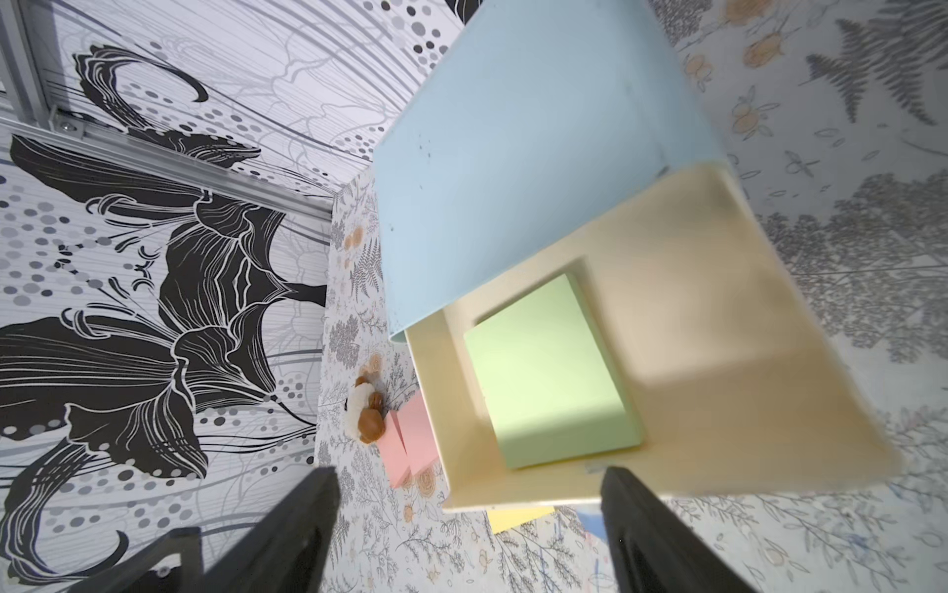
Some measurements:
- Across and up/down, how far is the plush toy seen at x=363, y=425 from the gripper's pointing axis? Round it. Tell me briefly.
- Move the gripper 15 cm left and 27 cm down.
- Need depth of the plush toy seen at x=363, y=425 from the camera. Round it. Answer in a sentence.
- The range from the camera to the plush toy seen at x=363, y=425 is 46 cm.
